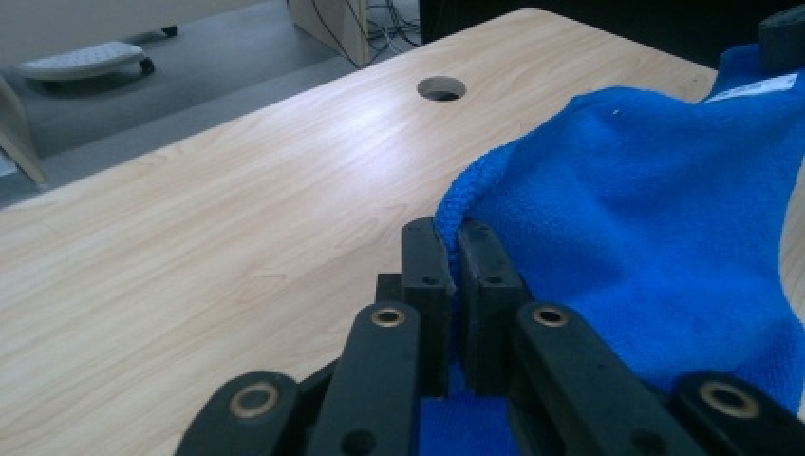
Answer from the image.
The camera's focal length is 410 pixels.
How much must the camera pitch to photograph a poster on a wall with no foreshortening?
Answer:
48 deg
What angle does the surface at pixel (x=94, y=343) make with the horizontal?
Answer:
0 deg
